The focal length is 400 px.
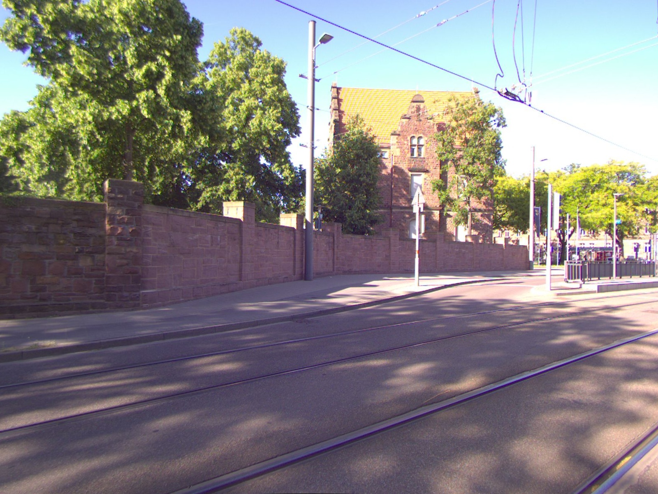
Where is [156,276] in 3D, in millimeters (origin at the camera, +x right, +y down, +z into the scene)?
(-4090, 681, 9457)

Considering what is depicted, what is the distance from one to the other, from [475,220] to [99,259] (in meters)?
42.4

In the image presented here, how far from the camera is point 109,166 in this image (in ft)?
61.6

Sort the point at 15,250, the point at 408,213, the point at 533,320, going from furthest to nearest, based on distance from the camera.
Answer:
the point at 408,213 > the point at 533,320 > the point at 15,250

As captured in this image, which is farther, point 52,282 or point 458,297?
point 458,297

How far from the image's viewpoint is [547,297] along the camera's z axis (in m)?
13.9

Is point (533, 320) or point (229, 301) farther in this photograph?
point (229, 301)

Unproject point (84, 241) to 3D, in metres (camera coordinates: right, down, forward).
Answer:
(-5.19, -0.10, 8.37)

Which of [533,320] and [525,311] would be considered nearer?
[533,320]

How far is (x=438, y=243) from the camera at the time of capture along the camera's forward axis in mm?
27952

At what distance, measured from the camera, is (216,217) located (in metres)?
11.7

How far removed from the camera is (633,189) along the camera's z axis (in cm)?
4865

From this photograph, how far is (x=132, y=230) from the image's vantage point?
29.0ft

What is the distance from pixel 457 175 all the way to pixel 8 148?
35007mm

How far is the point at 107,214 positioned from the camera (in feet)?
28.0

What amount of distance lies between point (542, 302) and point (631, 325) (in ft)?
12.2

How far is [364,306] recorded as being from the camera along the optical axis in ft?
35.7

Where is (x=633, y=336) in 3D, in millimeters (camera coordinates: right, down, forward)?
(5561, 1583, 7643)

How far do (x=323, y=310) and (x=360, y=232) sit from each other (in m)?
17.0

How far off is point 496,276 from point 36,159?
76.1 ft

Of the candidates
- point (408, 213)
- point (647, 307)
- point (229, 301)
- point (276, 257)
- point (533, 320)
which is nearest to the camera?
point (533, 320)

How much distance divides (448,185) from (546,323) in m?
38.0

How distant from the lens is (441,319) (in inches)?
365
